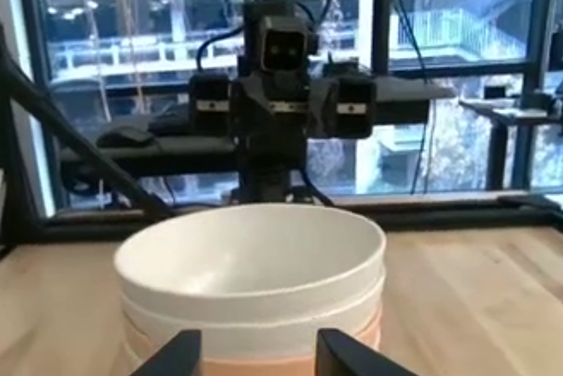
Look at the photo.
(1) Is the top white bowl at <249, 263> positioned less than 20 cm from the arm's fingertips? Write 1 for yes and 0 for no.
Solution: 0
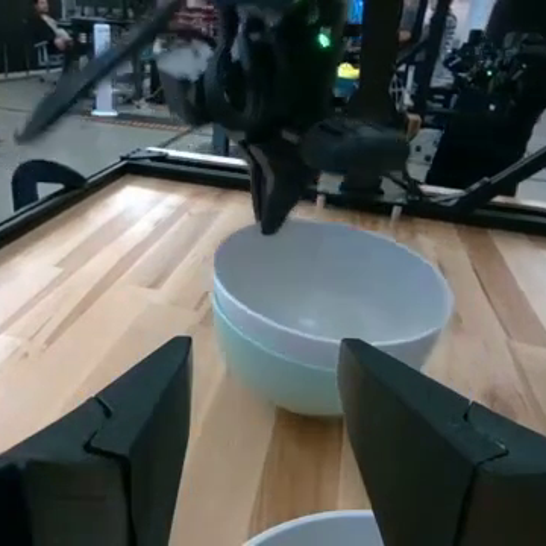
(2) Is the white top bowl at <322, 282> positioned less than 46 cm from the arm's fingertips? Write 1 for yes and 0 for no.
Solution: 1
